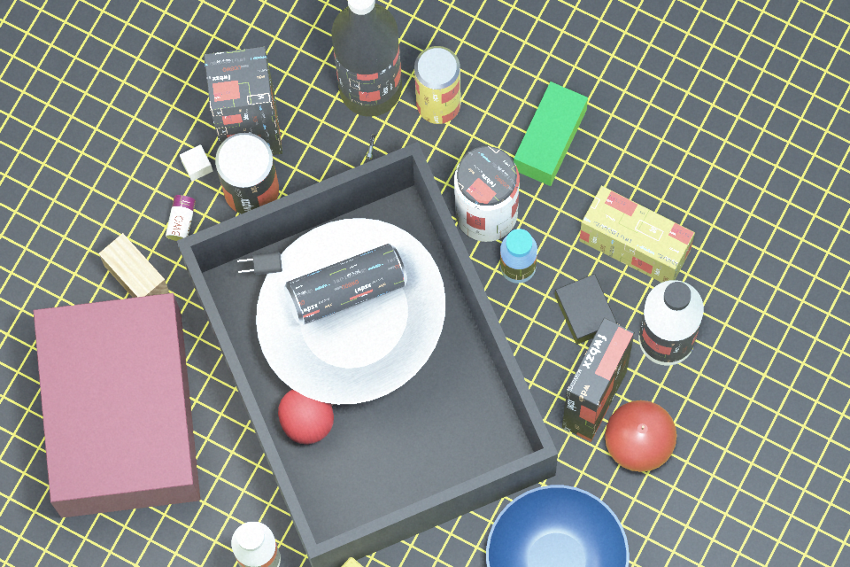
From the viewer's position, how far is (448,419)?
343.2cm

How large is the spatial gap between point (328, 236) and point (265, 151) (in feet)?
0.42

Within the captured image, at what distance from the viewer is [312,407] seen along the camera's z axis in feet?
11.06

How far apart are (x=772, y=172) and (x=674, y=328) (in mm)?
303

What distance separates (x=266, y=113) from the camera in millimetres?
3377

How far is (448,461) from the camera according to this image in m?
3.42

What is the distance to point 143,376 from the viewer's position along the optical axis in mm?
3358

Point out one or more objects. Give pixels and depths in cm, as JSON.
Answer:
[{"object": "bottle", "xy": [670, 322], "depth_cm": 330.2}]

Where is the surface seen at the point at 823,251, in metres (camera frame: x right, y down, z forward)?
(0.471, -0.038, 3.481)

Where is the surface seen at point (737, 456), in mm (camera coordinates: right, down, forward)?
(362, 200, 3417)

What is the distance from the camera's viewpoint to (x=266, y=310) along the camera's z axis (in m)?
3.42

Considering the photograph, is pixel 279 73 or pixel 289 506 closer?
pixel 289 506

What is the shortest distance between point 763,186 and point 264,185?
1.952 ft

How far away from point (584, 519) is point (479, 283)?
0.30 meters

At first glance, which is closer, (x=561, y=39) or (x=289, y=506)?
(x=289, y=506)

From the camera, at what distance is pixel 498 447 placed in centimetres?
342.2

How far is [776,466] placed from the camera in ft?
11.20

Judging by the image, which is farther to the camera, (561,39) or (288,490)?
(561,39)
